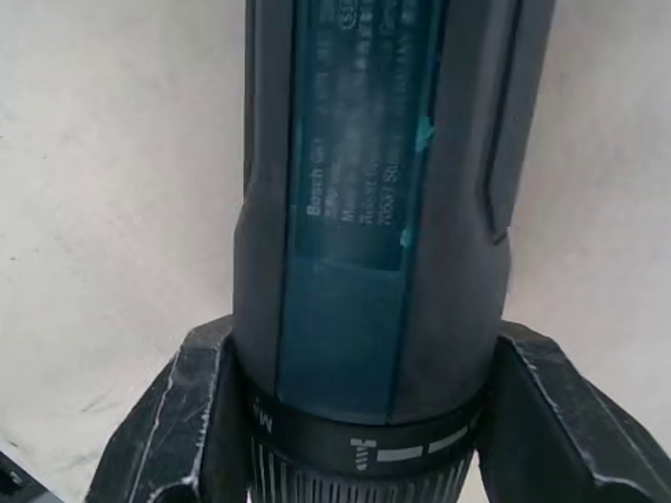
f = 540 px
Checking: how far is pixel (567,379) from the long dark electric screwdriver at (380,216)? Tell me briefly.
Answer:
Estimated: 34 millimeters.
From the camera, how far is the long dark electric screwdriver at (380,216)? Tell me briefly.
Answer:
Estimated at 60 millimeters.
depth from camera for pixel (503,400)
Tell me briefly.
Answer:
Looks like 77 millimeters.
